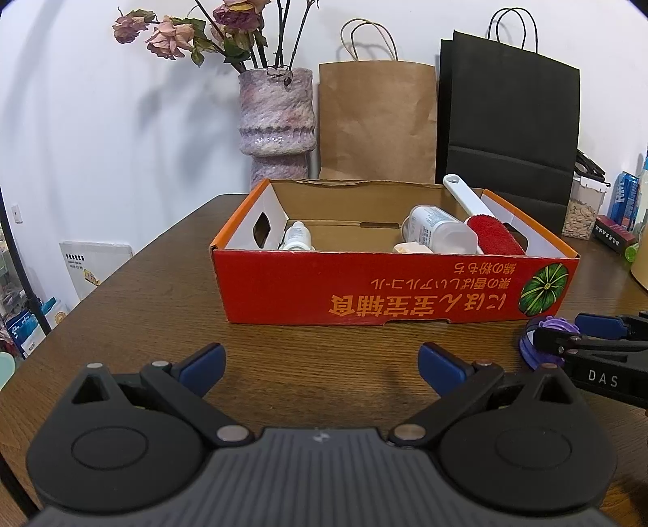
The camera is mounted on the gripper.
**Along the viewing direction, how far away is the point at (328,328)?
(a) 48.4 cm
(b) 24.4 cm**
b

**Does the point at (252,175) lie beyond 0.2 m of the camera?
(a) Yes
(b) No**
a

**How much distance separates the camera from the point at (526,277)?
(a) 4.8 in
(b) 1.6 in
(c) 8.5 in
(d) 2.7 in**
c

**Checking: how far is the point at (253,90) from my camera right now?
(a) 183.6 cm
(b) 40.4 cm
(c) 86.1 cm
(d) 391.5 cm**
b

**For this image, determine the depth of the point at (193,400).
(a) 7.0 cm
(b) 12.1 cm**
a

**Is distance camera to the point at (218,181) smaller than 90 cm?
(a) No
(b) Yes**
b

